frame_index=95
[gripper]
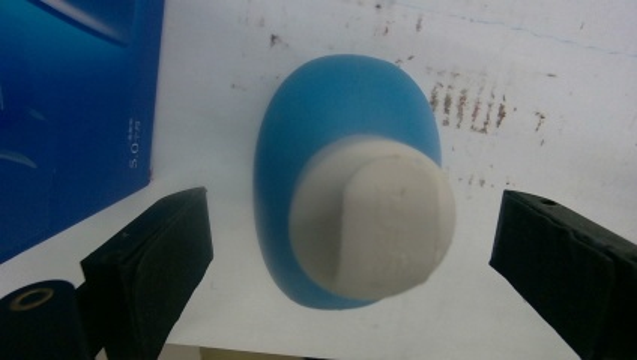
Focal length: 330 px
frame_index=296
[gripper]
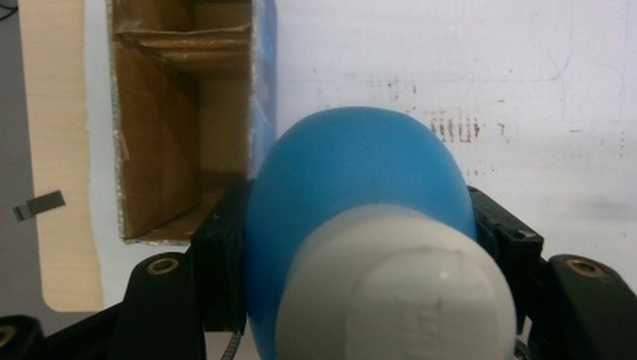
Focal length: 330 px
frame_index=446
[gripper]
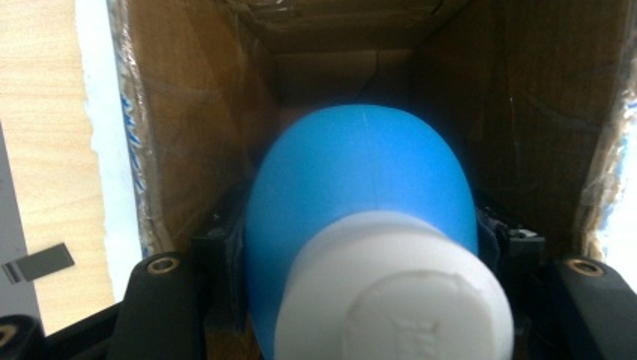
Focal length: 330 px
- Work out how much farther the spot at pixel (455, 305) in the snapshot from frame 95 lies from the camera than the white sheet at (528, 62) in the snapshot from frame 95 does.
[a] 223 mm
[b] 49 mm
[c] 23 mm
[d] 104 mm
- [b] 49 mm
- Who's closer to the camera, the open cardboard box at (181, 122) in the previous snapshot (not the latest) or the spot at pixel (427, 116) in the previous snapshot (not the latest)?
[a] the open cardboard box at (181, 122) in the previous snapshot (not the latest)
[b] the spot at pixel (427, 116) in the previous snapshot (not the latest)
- [a] the open cardboard box at (181, 122) in the previous snapshot (not the latest)
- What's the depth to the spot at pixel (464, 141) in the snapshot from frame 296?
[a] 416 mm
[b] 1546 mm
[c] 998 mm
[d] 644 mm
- [a] 416 mm
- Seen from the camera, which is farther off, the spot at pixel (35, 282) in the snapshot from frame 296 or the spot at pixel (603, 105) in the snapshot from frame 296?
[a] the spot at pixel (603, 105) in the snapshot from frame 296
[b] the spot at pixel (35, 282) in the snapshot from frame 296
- [b] the spot at pixel (35, 282) in the snapshot from frame 296
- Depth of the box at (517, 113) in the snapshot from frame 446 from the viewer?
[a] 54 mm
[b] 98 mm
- [b] 98 mm
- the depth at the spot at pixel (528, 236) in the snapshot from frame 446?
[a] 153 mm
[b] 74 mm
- [b] 74 mm
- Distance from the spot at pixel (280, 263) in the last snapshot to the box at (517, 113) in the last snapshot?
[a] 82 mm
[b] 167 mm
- [a] 82 mm
